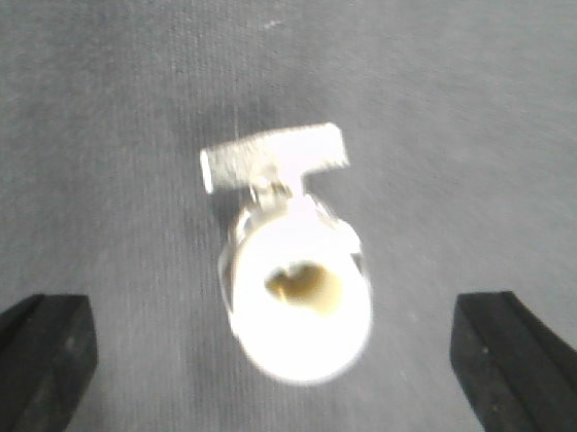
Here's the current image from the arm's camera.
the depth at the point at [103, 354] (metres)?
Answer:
0.205
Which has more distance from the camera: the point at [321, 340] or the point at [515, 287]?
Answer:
point at [515, 287]
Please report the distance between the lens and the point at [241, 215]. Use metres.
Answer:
0.174
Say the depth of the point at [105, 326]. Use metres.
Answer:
0.202
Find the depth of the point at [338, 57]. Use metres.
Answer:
0.192
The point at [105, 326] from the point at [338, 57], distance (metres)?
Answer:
0.139
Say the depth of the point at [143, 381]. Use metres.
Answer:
0.207
